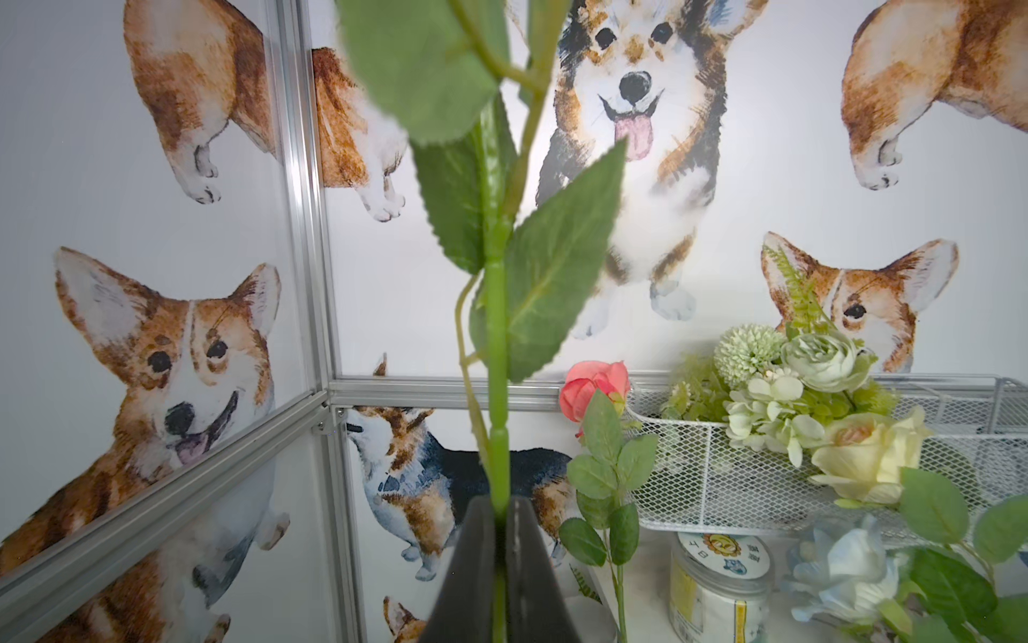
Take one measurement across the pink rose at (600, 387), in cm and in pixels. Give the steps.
Real size ≈ 7.0 cm
Opposite edges: (559, 396), (629, 382)
Apparent size = √((629 − 559)² + (396 − 382)²) = 71 px
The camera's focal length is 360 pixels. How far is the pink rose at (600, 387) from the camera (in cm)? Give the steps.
Distance = focal length × real size / apparent size = 360 × 7.0 / 71 = 35.5 cm
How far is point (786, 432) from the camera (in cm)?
28.6
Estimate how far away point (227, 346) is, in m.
0.36
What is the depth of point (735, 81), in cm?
40.1
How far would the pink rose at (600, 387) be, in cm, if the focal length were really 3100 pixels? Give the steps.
Distance = focal length × real size / apparent size = 3100 × 7.0 / 71 = 305.6 cm
